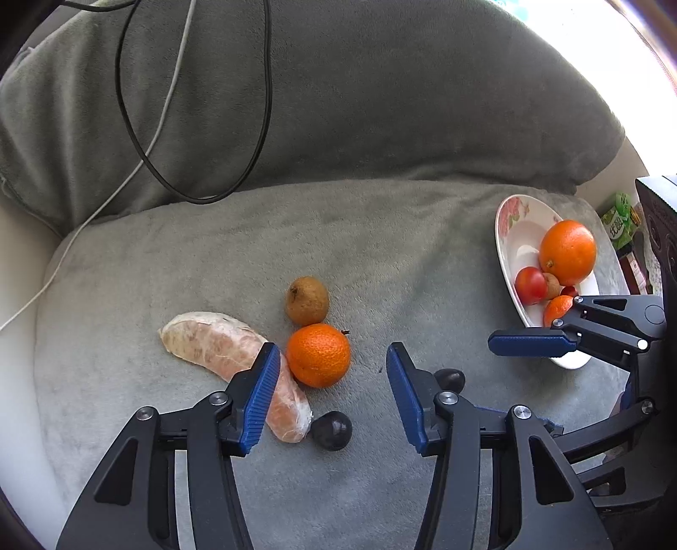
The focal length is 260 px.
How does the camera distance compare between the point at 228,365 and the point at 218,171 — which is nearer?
the point at 228,365

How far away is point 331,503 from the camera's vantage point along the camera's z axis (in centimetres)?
11.9

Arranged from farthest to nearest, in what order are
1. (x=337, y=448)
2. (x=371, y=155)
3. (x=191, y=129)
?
(x=371, y=155), (x=191, y=129), (x=337, y=448)

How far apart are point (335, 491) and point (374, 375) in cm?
8.2

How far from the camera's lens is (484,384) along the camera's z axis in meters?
0.159

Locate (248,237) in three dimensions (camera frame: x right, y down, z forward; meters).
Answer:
(-0.062, -0.032, 0.181)

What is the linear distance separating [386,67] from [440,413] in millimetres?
204

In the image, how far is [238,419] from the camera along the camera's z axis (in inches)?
2.75

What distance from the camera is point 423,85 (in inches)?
5.99

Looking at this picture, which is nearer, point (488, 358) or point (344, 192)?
point (488, 358)

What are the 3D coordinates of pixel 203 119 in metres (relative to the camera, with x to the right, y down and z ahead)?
(-0.095, -0.118, 0.146)

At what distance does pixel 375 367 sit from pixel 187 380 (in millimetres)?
122

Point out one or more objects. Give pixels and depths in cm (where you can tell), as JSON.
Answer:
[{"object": "grey cushion", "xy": [381, 237], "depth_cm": 19.6}, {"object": "brown longan", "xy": [307, 300], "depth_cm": 14.9}, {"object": "white cable", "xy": [169, 97]}, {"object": "black cable", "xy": [122, 105]}, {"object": "small mandarin", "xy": [318, 355], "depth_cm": 13.1}, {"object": "peeled pomelo segment", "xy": [220, 351], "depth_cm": 13.5}]

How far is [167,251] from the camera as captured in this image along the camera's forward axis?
0.552 feet

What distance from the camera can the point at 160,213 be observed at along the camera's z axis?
17.8 cm

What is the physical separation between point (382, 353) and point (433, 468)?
92 millimetres

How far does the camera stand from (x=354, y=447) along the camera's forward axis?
0.137m

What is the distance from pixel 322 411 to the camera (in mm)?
145
